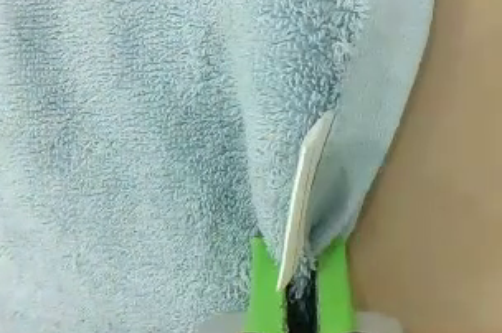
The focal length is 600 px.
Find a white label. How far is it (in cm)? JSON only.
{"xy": [306, 177], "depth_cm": 12.7}
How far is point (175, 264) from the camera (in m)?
0.16
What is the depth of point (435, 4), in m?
0.14
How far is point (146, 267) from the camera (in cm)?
16.6
